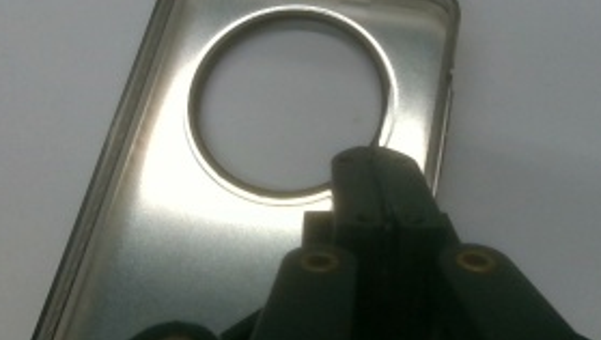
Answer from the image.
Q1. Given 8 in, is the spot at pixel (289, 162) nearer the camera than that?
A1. Yes.

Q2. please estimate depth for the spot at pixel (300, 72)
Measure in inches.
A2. 5.1 in.

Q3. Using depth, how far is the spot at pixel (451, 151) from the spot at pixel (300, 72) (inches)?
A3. 1.8 in.

